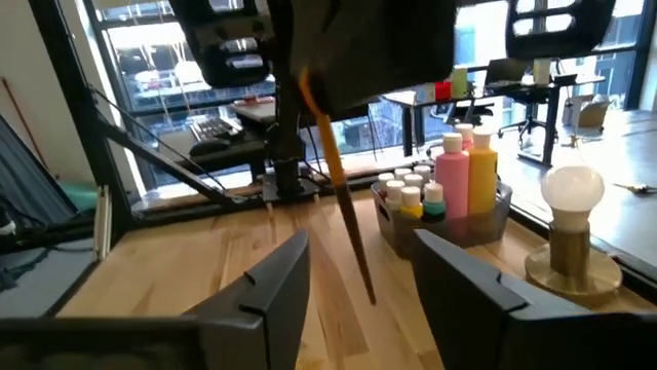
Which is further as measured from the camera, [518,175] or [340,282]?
[518,175]

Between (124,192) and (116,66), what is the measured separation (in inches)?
127.55

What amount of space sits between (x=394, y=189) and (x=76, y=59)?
606 mm

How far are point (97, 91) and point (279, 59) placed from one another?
0.64 metres

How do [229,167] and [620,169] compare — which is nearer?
[229,167]

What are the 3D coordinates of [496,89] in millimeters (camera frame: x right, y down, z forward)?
(1196, -704, 2461)

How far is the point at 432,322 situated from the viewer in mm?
91

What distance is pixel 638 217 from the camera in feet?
6.74

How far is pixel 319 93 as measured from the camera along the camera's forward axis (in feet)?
0.29

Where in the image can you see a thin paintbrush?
(339, 195)

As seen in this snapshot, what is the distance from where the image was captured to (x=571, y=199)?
35.5 cm

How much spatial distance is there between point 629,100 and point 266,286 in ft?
17.68

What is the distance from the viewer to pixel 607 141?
3394mm

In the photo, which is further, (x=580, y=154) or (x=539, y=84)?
(x=580, y=154)

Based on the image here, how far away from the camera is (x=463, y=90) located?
93.07 inches

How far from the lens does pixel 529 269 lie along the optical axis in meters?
0.42

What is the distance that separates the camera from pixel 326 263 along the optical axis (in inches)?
20.23

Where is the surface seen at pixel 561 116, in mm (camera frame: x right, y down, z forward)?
(2451, -739, 3587)
